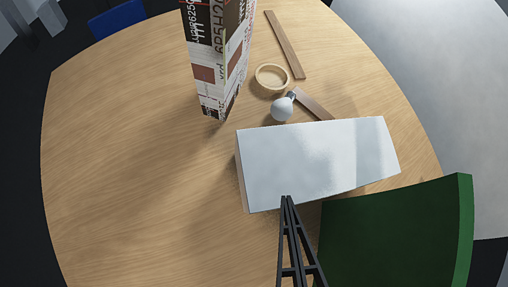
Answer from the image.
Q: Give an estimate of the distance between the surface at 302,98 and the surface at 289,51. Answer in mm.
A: 122
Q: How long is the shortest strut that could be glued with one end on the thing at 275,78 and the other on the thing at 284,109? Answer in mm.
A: 10
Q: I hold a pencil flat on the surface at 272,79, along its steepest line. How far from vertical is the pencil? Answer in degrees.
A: 90
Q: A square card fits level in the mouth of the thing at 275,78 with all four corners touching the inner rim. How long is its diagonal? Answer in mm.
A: 53
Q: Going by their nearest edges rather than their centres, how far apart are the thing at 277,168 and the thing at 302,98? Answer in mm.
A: 21
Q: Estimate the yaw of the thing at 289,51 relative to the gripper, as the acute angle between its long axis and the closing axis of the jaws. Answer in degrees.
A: 78
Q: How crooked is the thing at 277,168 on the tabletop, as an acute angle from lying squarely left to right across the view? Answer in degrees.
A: 10
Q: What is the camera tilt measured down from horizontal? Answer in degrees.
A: 70
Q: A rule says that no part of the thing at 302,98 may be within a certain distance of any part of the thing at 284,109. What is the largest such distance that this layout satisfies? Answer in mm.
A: 7
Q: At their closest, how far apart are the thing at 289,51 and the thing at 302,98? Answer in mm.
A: 18
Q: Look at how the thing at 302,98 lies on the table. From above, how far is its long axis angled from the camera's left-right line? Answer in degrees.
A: 42
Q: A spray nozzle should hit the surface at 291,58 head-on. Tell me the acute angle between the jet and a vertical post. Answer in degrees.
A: 1
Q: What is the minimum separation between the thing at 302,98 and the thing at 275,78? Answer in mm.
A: 11
